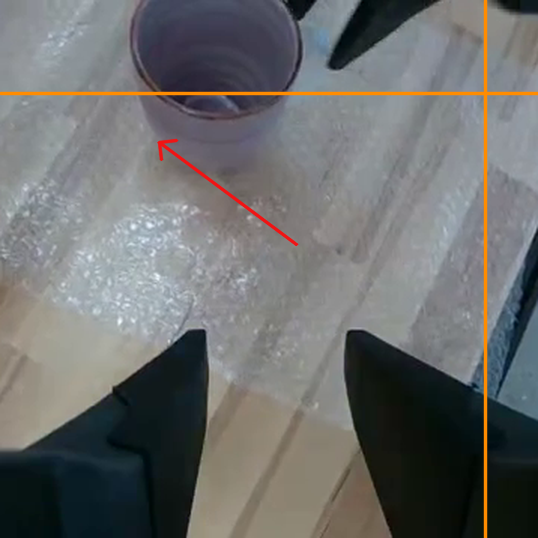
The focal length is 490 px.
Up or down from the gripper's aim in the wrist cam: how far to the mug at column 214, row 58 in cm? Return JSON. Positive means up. {"up_cm": 7.8}
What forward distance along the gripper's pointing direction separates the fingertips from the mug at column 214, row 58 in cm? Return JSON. {"estimate_cm": 24.1}
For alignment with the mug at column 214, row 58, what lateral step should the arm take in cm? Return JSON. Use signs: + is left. {"left_cm": 2.6}
